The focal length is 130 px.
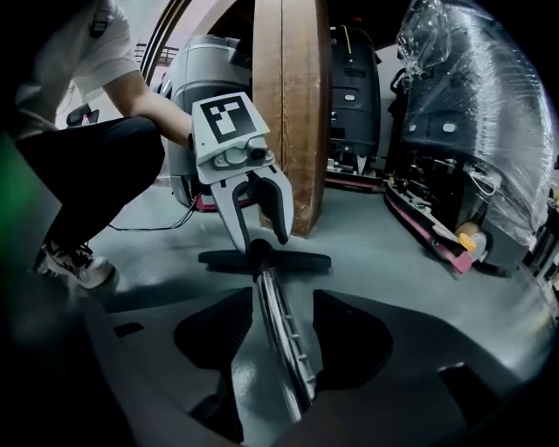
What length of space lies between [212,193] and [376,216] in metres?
0.579

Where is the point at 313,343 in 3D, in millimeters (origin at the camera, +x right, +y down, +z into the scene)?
(47, 171, 149)

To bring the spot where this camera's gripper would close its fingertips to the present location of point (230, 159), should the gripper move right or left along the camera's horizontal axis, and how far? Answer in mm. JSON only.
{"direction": "left", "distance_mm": 54}

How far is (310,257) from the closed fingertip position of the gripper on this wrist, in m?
0.147

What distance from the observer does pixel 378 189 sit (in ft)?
2.641

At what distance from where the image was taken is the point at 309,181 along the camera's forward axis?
0.272 metres

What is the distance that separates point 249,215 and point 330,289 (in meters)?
0.354

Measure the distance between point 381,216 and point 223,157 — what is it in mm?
593

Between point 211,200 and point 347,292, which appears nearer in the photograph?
point 347,292

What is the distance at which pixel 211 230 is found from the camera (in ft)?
1.276

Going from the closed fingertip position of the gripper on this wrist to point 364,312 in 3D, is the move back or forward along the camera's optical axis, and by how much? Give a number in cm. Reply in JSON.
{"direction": "back", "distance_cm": 5.9}

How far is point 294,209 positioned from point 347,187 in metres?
0.661

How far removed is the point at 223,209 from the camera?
0.490ft

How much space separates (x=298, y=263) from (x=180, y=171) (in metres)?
0.524

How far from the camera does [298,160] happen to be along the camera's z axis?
26.0 cm

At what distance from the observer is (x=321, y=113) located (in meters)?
0.210

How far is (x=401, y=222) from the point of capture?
43.5cm

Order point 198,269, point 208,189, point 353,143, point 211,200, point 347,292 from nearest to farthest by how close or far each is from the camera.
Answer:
point 208,189 → point 347,292 → point 198,269 → point 211,200 → point 353,143

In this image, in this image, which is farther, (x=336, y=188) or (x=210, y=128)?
(x=336, y=188)

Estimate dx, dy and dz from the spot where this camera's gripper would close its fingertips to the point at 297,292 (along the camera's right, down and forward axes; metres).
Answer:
(0.037, 0.070, 0.119)

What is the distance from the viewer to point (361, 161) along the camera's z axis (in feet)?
2.415

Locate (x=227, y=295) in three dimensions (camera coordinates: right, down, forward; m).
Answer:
(-0.032, 0.042, 0.071)

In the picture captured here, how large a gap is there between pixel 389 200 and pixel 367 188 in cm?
20.4

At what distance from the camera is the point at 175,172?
439 millimetres

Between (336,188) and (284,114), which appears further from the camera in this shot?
(336,188)

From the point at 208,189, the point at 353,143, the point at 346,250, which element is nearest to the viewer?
the point at 208,189

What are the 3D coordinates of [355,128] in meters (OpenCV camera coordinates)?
(0.421, -0.540, 0.583)
